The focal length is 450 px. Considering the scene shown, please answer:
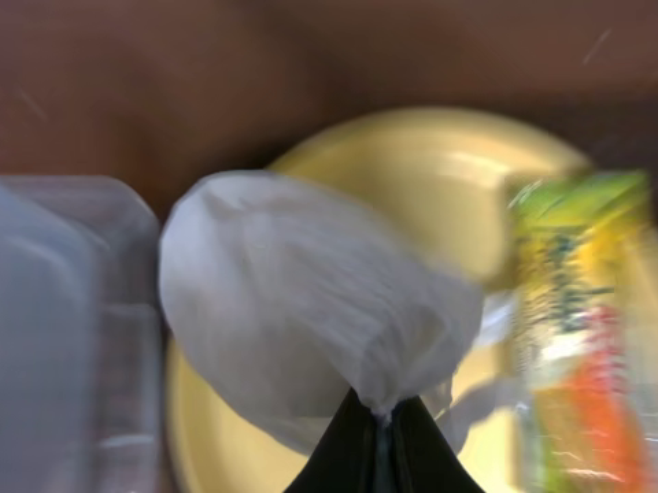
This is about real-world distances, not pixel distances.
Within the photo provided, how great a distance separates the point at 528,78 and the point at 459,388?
0.466ft

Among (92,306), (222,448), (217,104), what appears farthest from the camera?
(217,104)

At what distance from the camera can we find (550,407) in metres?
0.15

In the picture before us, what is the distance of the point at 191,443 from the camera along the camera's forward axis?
144 mm

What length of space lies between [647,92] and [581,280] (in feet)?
0.37

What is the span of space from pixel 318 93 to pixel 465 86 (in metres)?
0.07

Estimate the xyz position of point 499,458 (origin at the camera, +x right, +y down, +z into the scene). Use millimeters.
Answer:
(63, 79, 158)

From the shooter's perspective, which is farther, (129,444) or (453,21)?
(453,21)

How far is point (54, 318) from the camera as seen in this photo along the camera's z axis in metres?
0.17

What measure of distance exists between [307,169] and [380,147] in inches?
1.18

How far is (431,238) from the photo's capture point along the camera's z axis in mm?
176

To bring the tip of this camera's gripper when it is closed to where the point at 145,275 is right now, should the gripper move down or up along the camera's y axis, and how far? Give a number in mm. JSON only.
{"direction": "up", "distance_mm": 23}

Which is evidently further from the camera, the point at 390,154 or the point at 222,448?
the point at 390,154

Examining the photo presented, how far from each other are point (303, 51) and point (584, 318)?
159mm

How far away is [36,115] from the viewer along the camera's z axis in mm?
188

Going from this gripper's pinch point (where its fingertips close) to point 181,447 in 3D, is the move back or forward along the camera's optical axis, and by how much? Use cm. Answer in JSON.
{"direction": "forward", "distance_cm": 4.8}

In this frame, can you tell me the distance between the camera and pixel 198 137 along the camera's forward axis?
0.19 m

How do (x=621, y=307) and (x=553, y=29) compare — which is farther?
(x=553, y=29)

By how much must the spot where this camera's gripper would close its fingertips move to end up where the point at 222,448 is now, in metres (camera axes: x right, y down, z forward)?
(-0.044, 0.032, 0.055)

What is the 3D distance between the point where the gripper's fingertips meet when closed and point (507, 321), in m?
0.09

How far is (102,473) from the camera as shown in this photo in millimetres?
156

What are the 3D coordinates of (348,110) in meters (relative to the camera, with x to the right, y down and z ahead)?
(0.009, -0.059, 0.192)

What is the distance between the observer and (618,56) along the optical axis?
0.659 ft

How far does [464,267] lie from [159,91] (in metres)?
0.14

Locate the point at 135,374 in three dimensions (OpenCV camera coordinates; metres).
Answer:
(-0.068, 0.045, 0.164)

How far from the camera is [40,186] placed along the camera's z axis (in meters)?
0.18

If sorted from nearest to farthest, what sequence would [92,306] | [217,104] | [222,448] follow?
[222,448] < [92,306] < [217,104]
